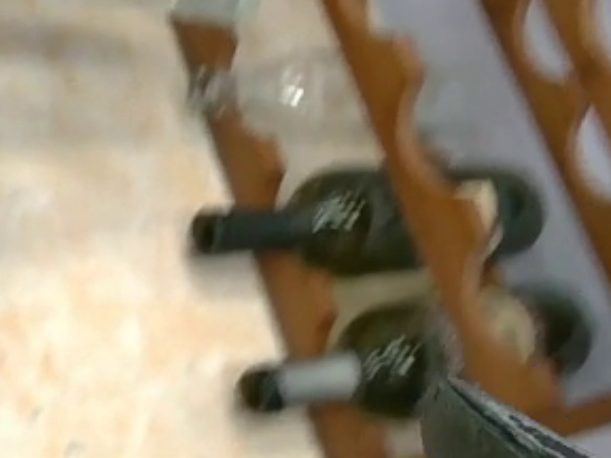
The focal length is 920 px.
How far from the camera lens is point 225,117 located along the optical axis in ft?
1.940

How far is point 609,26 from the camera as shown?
72.2cm

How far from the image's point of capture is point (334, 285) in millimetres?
587

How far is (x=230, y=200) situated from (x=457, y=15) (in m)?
0.305

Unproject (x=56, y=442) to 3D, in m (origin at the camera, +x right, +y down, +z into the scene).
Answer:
(-0.120, 0.102, 0.424)

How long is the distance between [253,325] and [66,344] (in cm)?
13.8

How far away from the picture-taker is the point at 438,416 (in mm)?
145

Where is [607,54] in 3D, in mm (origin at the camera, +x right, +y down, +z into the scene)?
(135, -79, 445)

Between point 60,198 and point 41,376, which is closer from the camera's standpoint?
point 41,376

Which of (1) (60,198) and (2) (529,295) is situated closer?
(1) (60,198)

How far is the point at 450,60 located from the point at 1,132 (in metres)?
0.424

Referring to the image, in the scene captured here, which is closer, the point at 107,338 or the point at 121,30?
the point at 107,338

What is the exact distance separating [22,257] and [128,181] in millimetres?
99

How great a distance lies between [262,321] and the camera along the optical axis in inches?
22.33

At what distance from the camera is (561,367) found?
2.206 ft

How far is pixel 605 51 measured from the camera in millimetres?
446

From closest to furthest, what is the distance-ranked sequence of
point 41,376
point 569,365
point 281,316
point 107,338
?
point 41,376 < point 107,338 < point 281,316 < point 569,365

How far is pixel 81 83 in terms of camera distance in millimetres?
544

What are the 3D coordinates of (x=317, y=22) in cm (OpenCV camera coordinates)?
(0.7, -17.1, 77.9)

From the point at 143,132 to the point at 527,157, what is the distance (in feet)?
1.025

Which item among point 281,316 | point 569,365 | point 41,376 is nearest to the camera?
point 41,376

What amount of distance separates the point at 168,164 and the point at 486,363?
0.225 m

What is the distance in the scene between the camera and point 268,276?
22.60 inches
